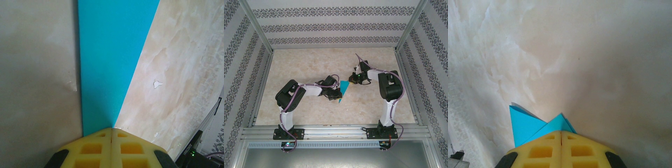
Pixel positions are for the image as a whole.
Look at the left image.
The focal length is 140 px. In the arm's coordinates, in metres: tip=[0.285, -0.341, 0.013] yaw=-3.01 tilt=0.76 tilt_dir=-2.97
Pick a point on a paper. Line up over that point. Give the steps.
Paper: pixel (112, 63)
Spot straight below the gripper: (109, 134)
Gap right in the image: about -0.002 m
Gap up in the image: about 0.051 m
Image right, in the arm's axes = (cos(yaw), sin(yaw)) = (cos(-3.01), sin(-3.01)) = (-0.991, -0.131)
Image up, in the arm's axes = (-sin(yaw), cos(yaw)) = (0.131, -0.991)
Move = gap right * image right + gap up * image up = -0.002 * (-0.991, -0.131) + 0.051 * (0.131, -0.991) = (0.009, -0.050) m
Target = tip + move = (0.285, -0.341) + (0.009, -0.050) = (0.294, -0.391) m
Length of the move = sqrt(0.009^2 + (-0.050)^2) = 0.051 m
Lined up already (within 0.02 m)? 0.051 >= 0.02, so no
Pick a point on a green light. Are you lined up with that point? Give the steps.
Green light: pixel (192, 155)
Spot straight below the gripper: (109, 134)
Gap right in the image: about 0.257 m
Gap up in the image: about -0.222 m
Image right, in the arm's axes = (cos(yaw), sin(yaw)) = (cos(-3.01), sin(-3.01)) = (-0.991, -0.131)
Image up, in the arm's axes = (-sin(yaw), cos(yaw)) = (0.131, -0.991)
Move = gap right * image right + gap up * image up = 0.257 * (-0.991, -0.131) + (-0.222) * (0.131, -0.991) = (-0.284, 0.186) m
Target = tip + move = (0.285, -0.341) + (-0.284, 0.186) = (0.001, -0.155) m
Length of the move = sqrt((-0.284)^2 + 0.186^2) = 0.339 m
Lined up (within 0.02 m)? 0.339 >= 0.02, so no
